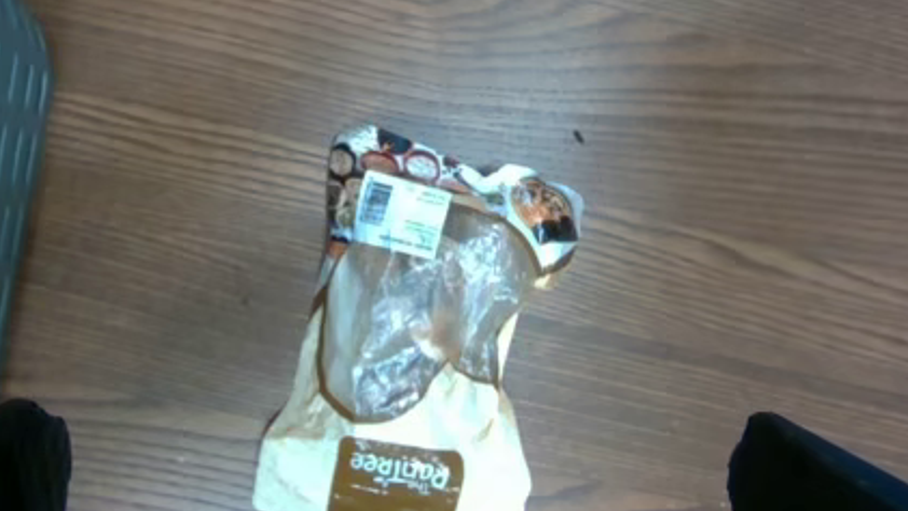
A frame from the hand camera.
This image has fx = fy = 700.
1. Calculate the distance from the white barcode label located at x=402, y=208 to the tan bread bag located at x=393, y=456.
13.3 cm
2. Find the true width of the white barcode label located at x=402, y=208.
4.7 cm
